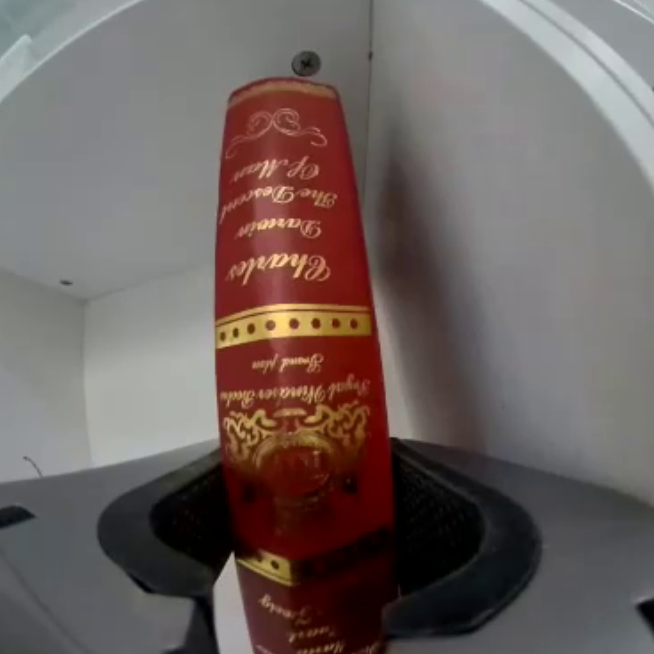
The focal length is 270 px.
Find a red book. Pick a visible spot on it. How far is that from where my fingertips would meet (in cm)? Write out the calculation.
Where the fingertips would meet: pixel (310, 430), depth ≈ 10.7 cm
Red book: pixel (303, 422), depth ≈ 6.4 cm
Ahead = object depth - fingertip depth = 6.4 - 10.7 = -4.3 cm
Right of the fingertips ≈ 0.1 cm
Down from the fingertips ≈ -2.3 cm
Total distance = √(ahead² + right² + down²) = √((-4.3)² + 0.1² + (-2.3)²) = 4.9 cm
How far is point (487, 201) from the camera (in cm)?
6.7
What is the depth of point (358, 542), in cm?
6.2
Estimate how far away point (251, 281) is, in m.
0.071
